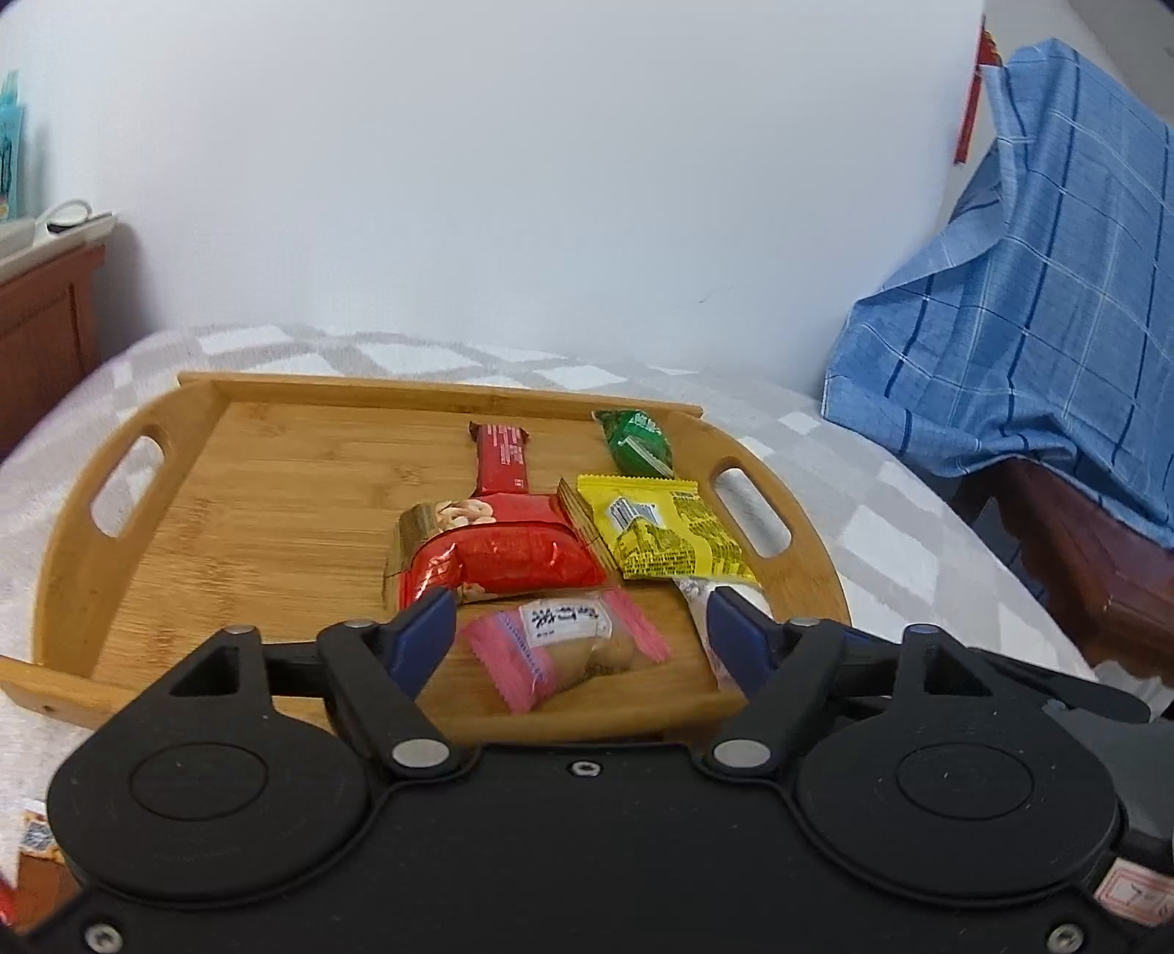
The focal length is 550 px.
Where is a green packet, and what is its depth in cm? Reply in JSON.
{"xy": [637, 445], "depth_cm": 30.6}
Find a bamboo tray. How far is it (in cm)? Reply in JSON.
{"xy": [266, 511], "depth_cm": 23.7}
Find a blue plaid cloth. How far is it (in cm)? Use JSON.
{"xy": [1025, 336], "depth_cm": 55.8}
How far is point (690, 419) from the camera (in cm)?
37.6
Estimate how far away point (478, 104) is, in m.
0.454
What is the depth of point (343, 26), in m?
0.371
